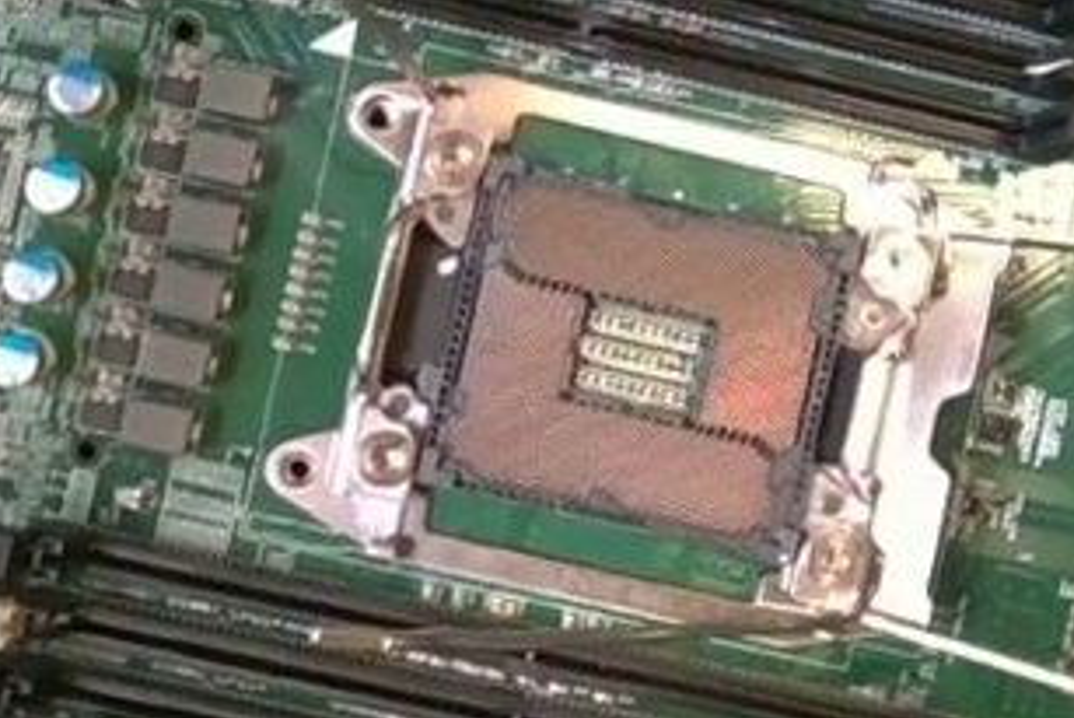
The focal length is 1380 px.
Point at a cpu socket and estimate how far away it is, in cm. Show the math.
Location: (592, 351)
Edges: (371, 301), (931, 426)
Size in the image = √((931 − 371)² + (426 − 301)²) = 574 px
Actual size ≈ 8.5 cm
Distance from the camera = focal length × actual size / size in the image = 1380 × 8.5 / 574 = 20.4 cm
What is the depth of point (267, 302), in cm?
21.3
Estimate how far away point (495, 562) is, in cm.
21.2
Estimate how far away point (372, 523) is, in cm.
21.1
